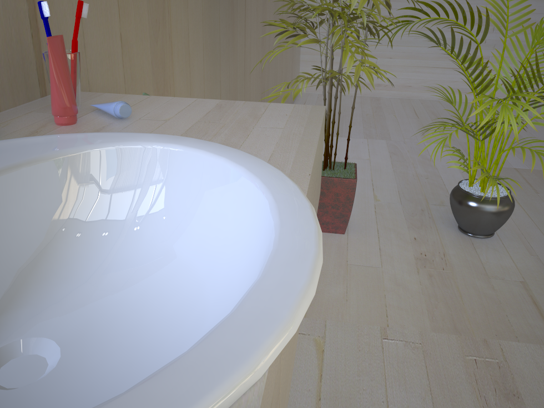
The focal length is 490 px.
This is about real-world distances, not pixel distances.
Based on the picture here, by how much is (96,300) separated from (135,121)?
1.04ft

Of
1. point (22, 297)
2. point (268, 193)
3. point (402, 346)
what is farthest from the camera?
point (402, 346)

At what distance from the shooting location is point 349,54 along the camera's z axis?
19.3 feet

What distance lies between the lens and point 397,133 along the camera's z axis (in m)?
4.54

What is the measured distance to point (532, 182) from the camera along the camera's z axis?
137 inches

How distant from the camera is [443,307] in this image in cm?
166

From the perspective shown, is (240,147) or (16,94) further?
(16,94)

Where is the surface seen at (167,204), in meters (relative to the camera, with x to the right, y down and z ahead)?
(-0.13, 0.00, 0.63)

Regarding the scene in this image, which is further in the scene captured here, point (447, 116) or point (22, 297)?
point (447, 116)

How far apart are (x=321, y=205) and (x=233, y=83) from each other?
34.3 inches

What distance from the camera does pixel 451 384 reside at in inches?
53.0

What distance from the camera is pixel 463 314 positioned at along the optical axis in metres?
1.63

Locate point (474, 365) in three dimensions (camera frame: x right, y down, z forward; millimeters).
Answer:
(570, 453, 1414)

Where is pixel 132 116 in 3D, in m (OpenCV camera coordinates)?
(-0.23, -0.15, 0.81)

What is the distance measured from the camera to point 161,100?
0.92 metres

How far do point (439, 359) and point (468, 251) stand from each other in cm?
70

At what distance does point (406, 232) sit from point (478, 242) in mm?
296

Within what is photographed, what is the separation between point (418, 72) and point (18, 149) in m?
5.84

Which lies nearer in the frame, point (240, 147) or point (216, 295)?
point (216, 295)

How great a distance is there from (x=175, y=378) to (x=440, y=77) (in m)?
6.16

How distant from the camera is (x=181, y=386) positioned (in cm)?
26

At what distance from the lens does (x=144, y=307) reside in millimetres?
554

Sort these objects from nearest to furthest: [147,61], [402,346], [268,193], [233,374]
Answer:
1. [233,374]
2. [268,193]
3. [147,61]
4. [402,346]
